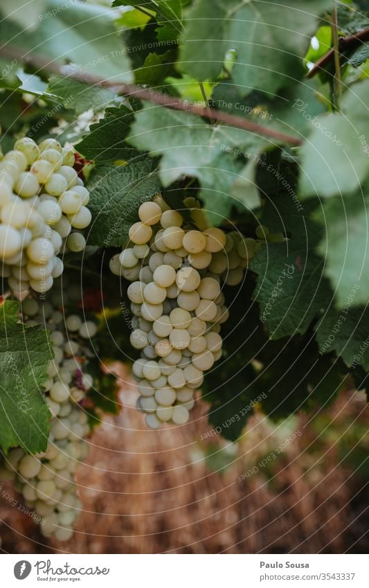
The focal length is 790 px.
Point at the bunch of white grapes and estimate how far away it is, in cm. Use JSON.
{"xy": [176, 304], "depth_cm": 61.4}
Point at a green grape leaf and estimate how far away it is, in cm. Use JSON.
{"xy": [196, 154], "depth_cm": 53.2}
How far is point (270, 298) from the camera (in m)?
0.594
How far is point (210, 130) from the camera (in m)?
0.554
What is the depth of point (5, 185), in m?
0.517
